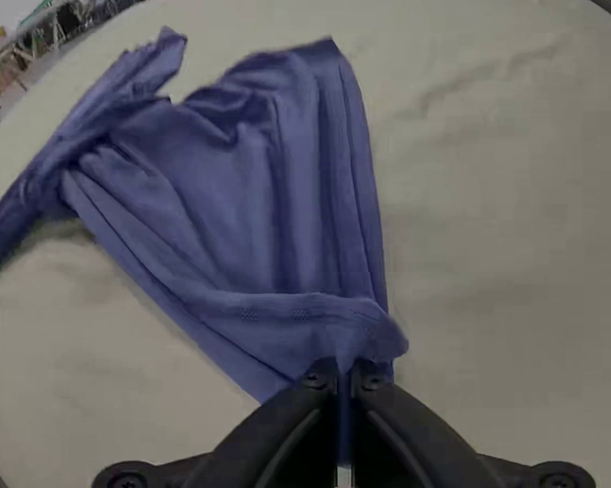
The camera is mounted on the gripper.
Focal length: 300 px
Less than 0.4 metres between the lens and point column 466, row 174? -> yes
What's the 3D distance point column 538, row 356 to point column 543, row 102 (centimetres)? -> approx. 25.3 centimetres
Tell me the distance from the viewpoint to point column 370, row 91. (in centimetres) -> approx. 25.3 centimetres
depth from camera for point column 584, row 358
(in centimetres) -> approx. 11.3 centimetres
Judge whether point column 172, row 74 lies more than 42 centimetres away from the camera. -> no
